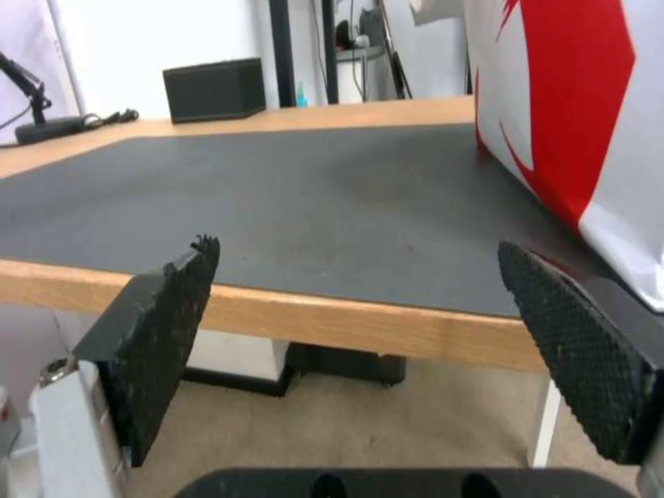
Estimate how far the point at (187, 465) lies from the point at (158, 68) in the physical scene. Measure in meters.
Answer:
0.899 meters.
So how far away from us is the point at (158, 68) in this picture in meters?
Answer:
0.944 meters.
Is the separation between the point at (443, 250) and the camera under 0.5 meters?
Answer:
Yes.
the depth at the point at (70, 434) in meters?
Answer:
0.064 meters.
